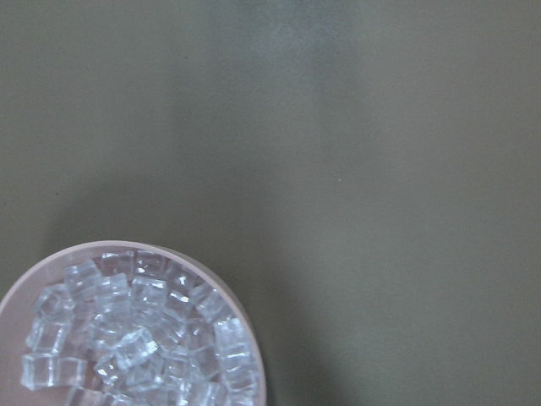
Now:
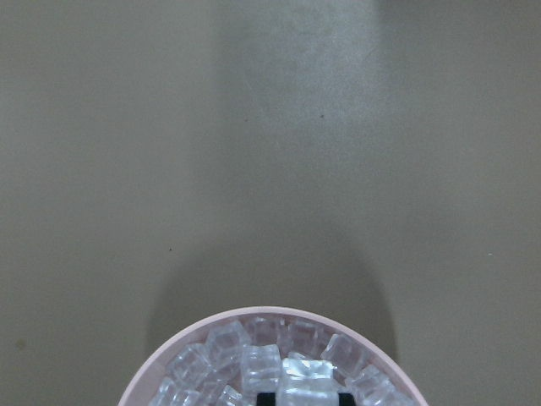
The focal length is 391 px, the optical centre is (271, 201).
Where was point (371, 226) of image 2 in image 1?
[231, 163]
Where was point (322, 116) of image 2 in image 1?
[182, 60]
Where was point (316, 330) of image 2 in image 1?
[162, 257]
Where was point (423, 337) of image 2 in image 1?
[278, 258]
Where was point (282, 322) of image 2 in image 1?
[132, 254]
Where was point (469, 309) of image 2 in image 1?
[316, 232]
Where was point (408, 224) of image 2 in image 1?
[263, 160]
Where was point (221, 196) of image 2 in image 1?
[94, 143]
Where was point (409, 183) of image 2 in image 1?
[263, 122]
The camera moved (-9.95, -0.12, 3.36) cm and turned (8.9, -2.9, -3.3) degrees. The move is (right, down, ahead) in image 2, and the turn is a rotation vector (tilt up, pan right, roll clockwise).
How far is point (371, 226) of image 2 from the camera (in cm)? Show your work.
In image 1: (231, 163)
Lens distortion: small
Corrected for the turn = (231, 163) rotated by (-8.9, 2.9, 3.3) degrees = (252, 222)
Parallax in x = 252 − 371 = -119 px
Pixels from centre = 252 − 271 = -19 px
Depth = (focal length × move right − pixels from centre × move ahead) / parallax = (391 × (-9.95) − (-19) × 3.36) / (-119) = (-3890.45 − (-63.84)) / (-119) = -3826.61 / (-119) = 32.2 cm
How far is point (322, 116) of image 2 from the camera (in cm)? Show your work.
In image 1: (182, 60)
Lens distortion: small
Corrected for the turn = (182, 60) rotated by (-8.9, 2.9, 3.3) degrees = (212, 122)
Parallax in x = 212 − 322 = -110 px
Pixels from centre = 212 − 271 = -59 px
Depth = (focal length × move right − pixels from centre × move ahead) / parallax = (391 × (-9.95) − (-59) × 3.36) / (-110) = (-3890.45 − (-198.24)) / (-110) = -3692.21 / (-110) = 33.6 cm
